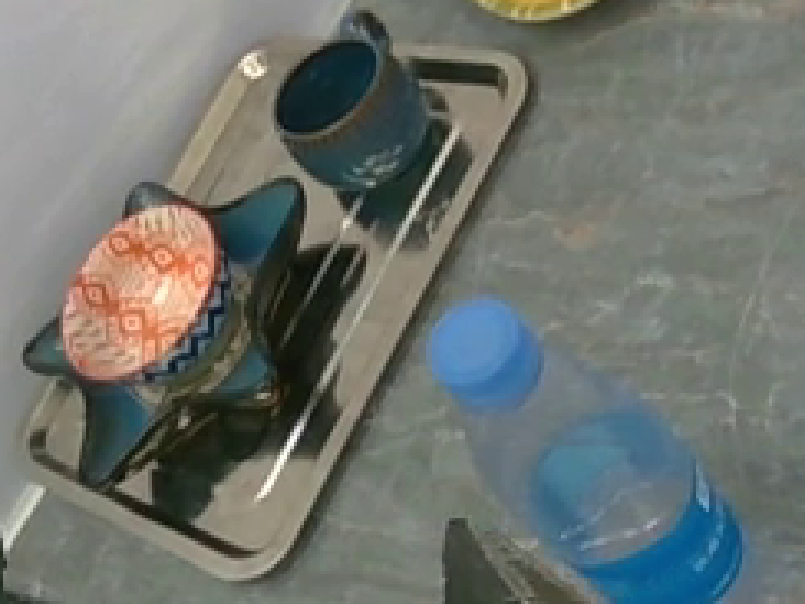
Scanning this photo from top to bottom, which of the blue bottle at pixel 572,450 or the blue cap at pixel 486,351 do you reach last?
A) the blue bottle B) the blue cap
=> A)
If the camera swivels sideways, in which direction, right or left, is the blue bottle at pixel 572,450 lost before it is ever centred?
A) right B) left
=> B)
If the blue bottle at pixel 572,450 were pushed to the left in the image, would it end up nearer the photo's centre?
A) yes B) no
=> A)
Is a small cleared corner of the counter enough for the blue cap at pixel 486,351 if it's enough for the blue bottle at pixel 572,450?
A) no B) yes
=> B)
